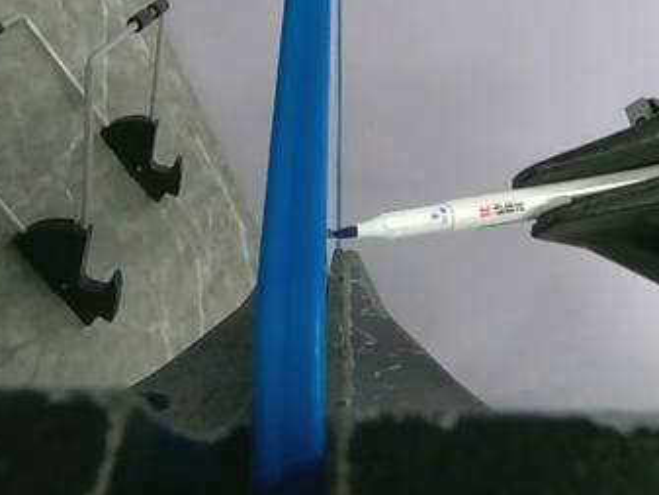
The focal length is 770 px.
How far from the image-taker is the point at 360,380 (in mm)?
85

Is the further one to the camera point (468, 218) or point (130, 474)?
point (468, 218)

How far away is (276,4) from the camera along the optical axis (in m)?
0.76

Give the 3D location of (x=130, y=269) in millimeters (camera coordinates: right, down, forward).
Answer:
(-139, 14, 543)

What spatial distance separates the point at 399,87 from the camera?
0.74 m

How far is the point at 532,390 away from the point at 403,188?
0.24 m

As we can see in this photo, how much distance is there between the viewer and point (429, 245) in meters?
0.77

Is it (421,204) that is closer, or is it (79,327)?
(79,327)

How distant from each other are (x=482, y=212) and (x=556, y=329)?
560 mm

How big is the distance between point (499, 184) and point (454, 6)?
17.7 cm

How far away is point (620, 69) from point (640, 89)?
2.6 centimetres

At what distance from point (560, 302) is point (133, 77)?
1.474 ft

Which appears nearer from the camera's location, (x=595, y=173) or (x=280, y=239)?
(x=280, y=239)

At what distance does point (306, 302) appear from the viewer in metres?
0.07

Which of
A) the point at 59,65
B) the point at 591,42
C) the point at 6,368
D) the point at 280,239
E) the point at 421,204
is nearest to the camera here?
the point at 280,239

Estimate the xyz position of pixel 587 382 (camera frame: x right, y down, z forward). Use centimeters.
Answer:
(25.2, 13.1, 75.2)

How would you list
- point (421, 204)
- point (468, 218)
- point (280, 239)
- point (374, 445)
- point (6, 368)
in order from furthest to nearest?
point (421, 204) → point (6, 368) → point (468, 218) → point (280, 239) → point (374, 445)

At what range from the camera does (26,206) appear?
1.546 feet

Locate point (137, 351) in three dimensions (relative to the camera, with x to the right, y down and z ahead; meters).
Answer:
(-0.126, 0.067, 0.518)

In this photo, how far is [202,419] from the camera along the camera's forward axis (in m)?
0.07

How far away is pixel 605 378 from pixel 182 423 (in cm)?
74.2

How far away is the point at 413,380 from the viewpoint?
85 mm

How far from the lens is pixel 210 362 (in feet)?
0.30
